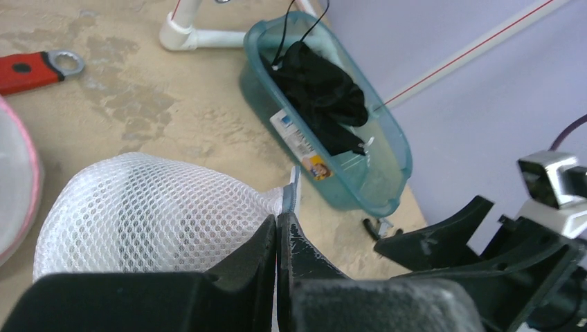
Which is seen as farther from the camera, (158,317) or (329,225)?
(329,225)

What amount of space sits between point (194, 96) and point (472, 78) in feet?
1.795

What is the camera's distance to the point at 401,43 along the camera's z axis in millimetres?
684

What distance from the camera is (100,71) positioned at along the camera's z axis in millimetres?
348

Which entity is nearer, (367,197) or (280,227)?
(280,227)

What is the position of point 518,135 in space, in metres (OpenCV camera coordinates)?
(0.433, -0.066, 0.577)

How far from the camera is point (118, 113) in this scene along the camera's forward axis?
345 mm

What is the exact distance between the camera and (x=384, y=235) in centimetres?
57.6

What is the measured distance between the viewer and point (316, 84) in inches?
20.59

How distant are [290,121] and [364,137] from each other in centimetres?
21.5

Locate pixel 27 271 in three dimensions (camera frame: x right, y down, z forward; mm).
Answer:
(-230, 87, 251)

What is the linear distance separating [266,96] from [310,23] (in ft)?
0.635

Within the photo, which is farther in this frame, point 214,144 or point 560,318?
point 214,144

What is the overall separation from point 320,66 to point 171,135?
0.292 meters

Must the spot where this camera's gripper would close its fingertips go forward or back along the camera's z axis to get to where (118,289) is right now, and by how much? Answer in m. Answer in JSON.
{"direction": "back", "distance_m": 0.115}

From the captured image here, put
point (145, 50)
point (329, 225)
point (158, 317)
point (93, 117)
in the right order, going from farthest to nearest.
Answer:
point (329, 225), point (145, 50), point (93, 117), point (158, 317)

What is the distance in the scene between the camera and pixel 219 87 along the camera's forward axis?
0.454m

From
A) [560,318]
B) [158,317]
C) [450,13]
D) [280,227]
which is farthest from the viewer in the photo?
[450,13]

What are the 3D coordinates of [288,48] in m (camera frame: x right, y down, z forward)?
(-0.017, -0.212, 0.520)

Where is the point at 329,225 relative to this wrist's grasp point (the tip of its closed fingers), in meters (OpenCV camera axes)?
(0.060, 0.069, 0.351)

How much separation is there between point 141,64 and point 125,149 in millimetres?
125

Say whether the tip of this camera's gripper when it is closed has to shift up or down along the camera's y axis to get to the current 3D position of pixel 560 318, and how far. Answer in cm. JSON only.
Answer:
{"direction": "down", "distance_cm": 8.9}

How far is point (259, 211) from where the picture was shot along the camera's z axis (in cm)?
14.8

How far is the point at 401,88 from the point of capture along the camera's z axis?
2.331ft

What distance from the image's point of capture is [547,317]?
227 millimetres

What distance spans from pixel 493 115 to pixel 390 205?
12.66 inches

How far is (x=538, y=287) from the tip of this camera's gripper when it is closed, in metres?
0.179
